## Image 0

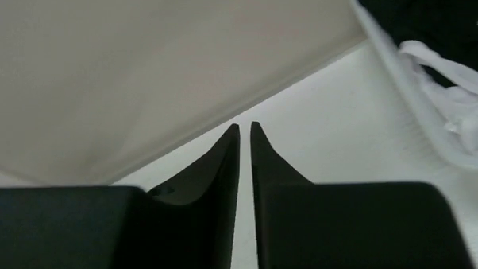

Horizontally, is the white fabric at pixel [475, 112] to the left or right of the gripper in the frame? right
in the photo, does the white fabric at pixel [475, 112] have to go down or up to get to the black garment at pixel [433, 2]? up
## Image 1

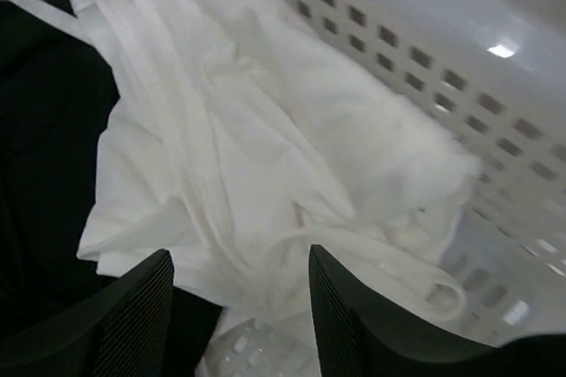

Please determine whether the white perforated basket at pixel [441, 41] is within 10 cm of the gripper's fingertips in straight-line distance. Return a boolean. true
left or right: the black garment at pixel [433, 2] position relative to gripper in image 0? right
